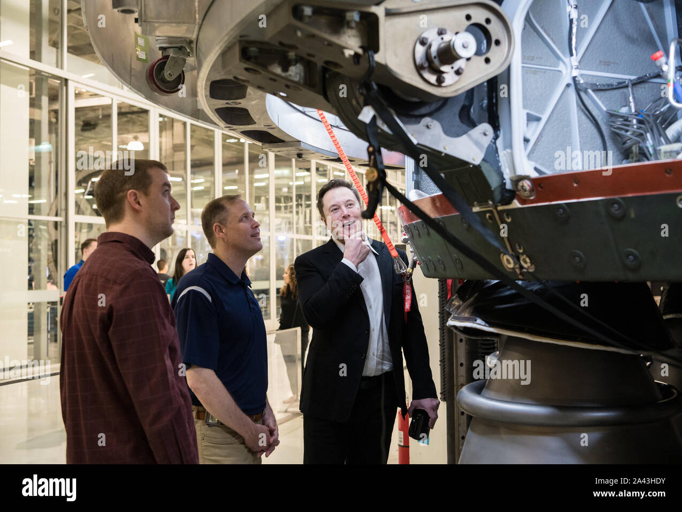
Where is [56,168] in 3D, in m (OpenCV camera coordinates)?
(-5.25, -1.61, 10.87)

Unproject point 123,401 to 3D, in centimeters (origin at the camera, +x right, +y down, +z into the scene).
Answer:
(-71, 48, 194)

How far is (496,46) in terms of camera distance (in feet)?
5.31

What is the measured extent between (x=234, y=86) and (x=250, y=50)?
1.93 feet

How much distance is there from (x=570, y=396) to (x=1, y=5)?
11355 mm

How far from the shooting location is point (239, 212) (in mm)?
3047

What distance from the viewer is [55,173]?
35.6 feet

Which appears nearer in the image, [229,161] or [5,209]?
[5,209]

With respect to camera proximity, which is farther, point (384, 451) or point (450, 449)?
point (450, 449)

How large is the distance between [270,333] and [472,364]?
435cm

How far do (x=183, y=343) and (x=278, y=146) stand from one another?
103 cm

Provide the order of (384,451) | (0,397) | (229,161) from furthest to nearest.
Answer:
(229,161) → (0,397) → (384,451)

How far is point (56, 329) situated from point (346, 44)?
10.6m

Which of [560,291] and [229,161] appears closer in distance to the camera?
[560,291]

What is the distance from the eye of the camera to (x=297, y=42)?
1461 millimetres

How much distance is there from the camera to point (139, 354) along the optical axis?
188cm

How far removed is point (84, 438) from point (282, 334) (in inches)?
218

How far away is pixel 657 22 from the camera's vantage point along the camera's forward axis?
1.98 meters

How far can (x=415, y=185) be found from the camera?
8.20ft

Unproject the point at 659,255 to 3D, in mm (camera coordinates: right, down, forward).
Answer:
(769, -1, 1415)

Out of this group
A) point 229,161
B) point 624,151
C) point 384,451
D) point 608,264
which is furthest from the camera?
point 229,161

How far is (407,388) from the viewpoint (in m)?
5.56

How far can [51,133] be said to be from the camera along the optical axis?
10860 millimetres
